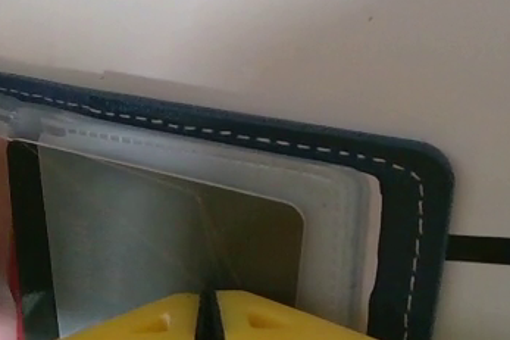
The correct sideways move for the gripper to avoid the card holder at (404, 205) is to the left.
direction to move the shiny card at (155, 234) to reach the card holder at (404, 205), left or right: right
